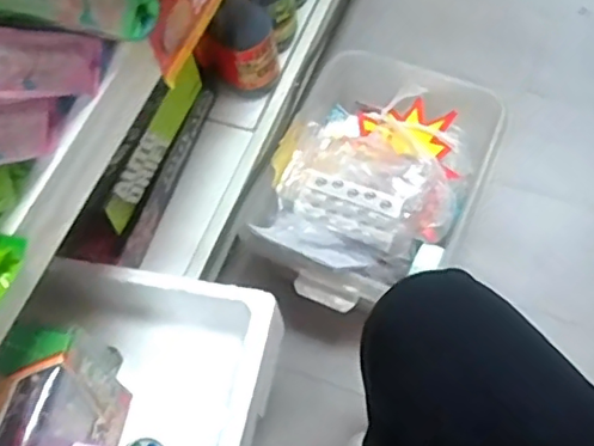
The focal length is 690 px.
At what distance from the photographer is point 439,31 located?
1.248 m

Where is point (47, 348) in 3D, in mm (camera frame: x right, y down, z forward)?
(-218, 110, 624)

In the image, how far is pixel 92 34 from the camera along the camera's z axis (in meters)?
0.536

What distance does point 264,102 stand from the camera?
98.6cm

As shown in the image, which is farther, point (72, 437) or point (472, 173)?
point (472, 173)

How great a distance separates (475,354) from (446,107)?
50.0cm

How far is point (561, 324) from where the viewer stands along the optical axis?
3.232 feet

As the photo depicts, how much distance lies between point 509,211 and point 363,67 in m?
0.317

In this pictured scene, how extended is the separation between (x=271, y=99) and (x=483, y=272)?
15.99 inches

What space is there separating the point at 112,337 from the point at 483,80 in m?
0.790

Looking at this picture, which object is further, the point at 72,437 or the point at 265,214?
the point at 265,214

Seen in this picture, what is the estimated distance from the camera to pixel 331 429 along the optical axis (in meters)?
0.945

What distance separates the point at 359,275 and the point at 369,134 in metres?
0.240

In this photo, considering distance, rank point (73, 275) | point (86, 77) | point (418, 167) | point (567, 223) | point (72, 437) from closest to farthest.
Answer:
point (86, 77) → point (72, 437) → point (73, 275) → point (418, 167) → point (567, 223)

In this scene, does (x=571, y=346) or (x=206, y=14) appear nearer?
(x=206, y=14)

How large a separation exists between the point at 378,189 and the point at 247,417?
13.32 inches

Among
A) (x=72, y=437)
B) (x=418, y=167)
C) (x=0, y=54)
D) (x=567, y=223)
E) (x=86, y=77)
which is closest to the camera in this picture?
(x=0, y=54)

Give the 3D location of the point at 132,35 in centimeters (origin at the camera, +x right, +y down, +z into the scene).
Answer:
(-13.5, -15.5, 57.3)

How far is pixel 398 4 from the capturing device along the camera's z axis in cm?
126.4

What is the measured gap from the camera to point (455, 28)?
124.3 centimetres

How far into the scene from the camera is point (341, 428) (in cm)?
94.6

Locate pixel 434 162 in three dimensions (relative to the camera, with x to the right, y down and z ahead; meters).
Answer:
(0.195, -0.086, 0.958)

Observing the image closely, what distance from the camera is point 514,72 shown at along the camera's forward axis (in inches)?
47.88
